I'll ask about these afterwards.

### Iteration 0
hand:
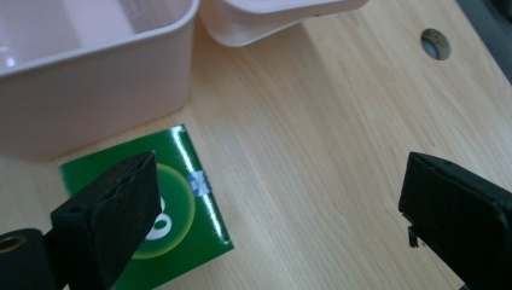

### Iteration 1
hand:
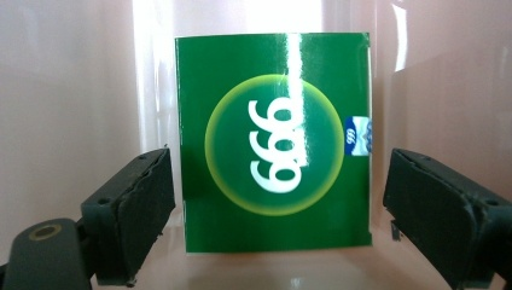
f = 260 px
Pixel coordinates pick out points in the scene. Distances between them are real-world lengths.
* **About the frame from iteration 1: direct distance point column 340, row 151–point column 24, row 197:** 218 millimetres
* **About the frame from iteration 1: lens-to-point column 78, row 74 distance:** 184 millimetres
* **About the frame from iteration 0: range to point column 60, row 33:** 248 millimetres
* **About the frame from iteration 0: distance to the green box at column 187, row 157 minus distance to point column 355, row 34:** -167 millimetres
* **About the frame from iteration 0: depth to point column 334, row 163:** 281 millimetres
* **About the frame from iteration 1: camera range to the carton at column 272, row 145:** 100 millimetres
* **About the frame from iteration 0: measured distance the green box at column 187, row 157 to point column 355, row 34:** 282 millimetres
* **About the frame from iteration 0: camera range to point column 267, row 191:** 256 millimetres
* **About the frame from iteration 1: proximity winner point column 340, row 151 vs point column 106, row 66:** point column 340, row 151
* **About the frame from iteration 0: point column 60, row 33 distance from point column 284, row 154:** 245 millimetres
